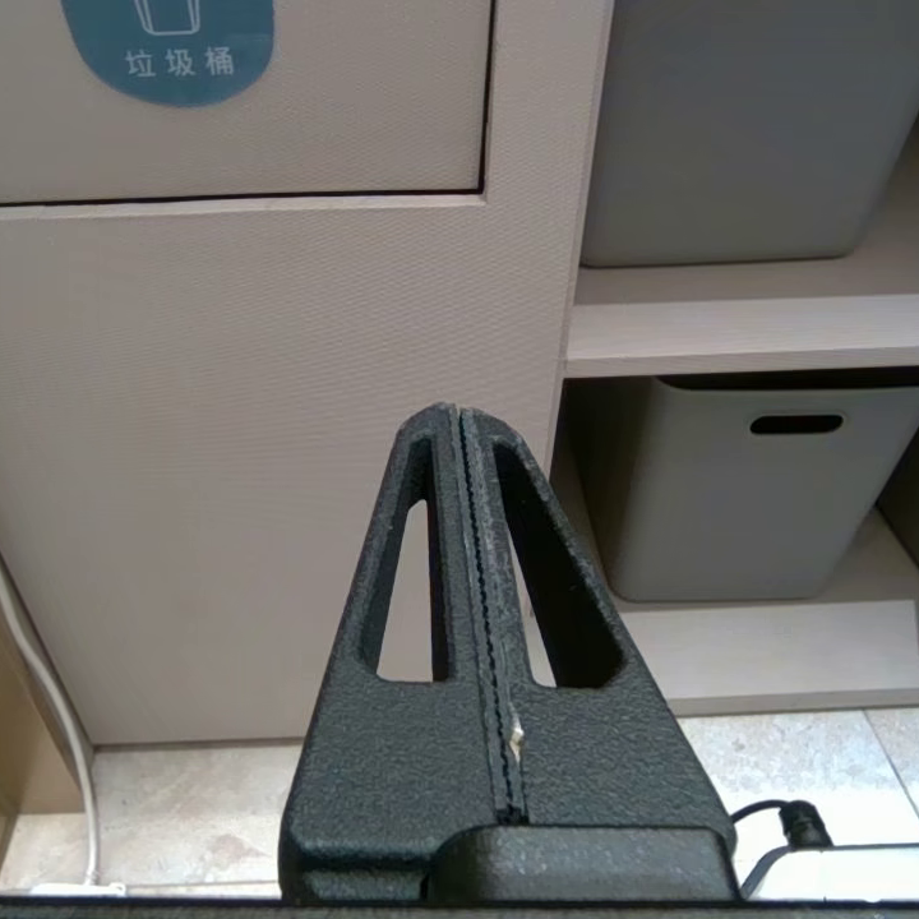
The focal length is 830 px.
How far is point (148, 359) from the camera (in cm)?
53.0
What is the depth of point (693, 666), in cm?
86.9
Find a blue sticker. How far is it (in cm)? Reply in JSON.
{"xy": [176, 52], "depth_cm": 41.5}
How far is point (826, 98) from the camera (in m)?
0.561
